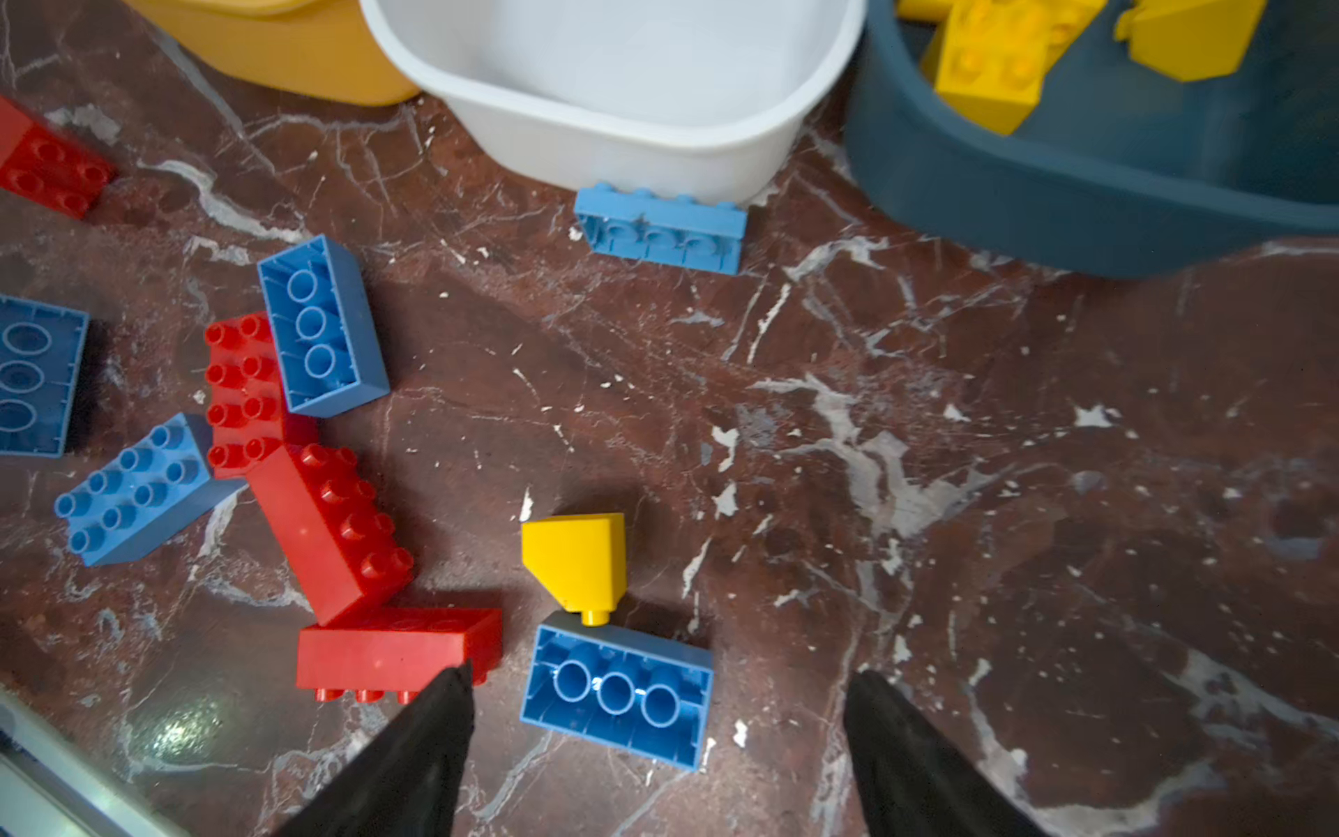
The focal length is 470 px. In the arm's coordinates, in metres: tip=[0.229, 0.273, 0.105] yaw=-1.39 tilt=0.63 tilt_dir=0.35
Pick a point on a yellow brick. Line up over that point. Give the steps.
Yellow brick: at (574, 550)
Where the gripper would land: (677, 594)
Gap right in the image ≈ -0.033 m
Gap up in the image ≈ 0.018 m
Image right, in the arm's axes = (cos(yaw), sin(yaw)) = (cos(-1.39), sin(-1.39)) = (0.180, -0.984)
Image up, in the arm's axes = (-sin(yaw), cos(yaw)) = (0.984, 0.180)
Move = gap right × image right + gap up × image up = -0.033 × (0.180, -0.984) + 0.018 × (0.984, 0.180) = (0.012, 0.036) m
Target = tip + move = (0.229, 0.273) + (0.012, 0.036) = (0.241, 0.309) m
Distance to move = √(0.012² + 0.036²) = 0.038 m
Lined up already (within 0.02 m)? 0.038 ≥ 0.02, so no
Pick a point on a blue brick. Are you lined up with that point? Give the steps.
Blue brick: at (621, 687)
Where the gripper would land: (677, 594)
Gap right in the image ≈ -0.019 m
Gap up in the image ≈ -0.028 m
Image right, in the arm's axes = (cos(yaw), sin(yaw)) = (cos(-1.39), sin(-1.39)) = (0.180, -0.984)
Image up, in the arm's axes = (-sin(yaw), cos(yaw)) = (0.984, 0.180)
Move = gap right × image right + gap up × image up = -0.019 × (0.180, -0.984) + (-0.028) × (0.984, 0.180) = (-0.031, 0.014) m
Target = tip + move = (0.229, 0.273) + (-0.031, 0.014) = (0.198, 0.287) m
Distance to move = √((-0.031)² + 0.014²) = 0.034 m
Lined up (within 0.02 m)? 0.034 ≥ 0.02, so no
